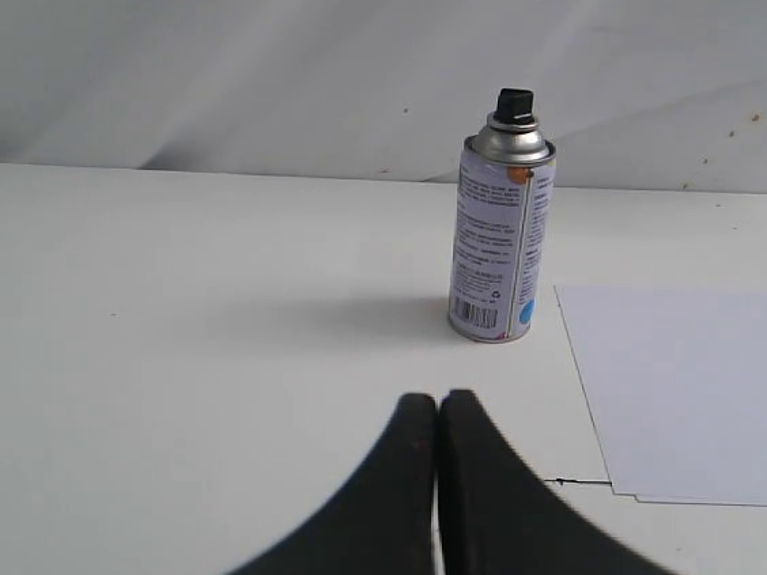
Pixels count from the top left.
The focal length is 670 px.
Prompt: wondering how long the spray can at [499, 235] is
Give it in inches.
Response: 6.5 inches

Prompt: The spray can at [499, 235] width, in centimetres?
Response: 5.7 centimetres

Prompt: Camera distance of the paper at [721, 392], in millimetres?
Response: 427 millimetres

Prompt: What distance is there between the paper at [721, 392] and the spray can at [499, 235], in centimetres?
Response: 17.2 centimetres

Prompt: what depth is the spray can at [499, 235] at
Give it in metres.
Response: 0.418 metres

